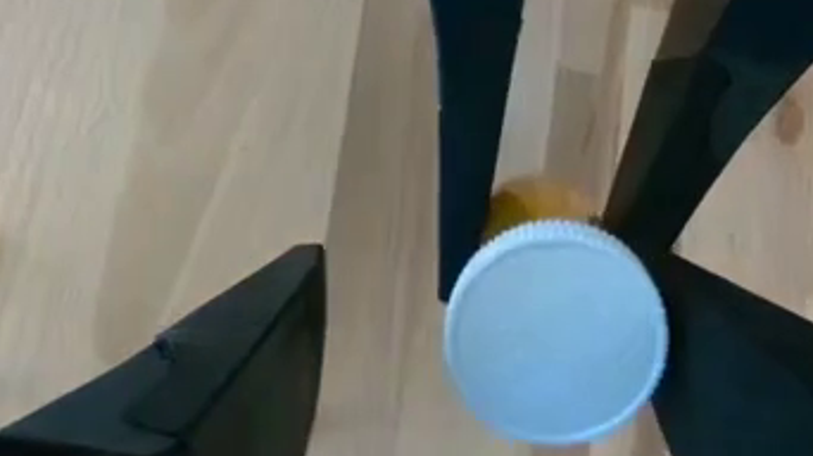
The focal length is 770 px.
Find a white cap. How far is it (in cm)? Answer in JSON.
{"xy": [552, 312], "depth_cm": 8.9}
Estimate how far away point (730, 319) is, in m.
0.082
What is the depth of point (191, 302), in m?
0.283
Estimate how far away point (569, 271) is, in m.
0.089
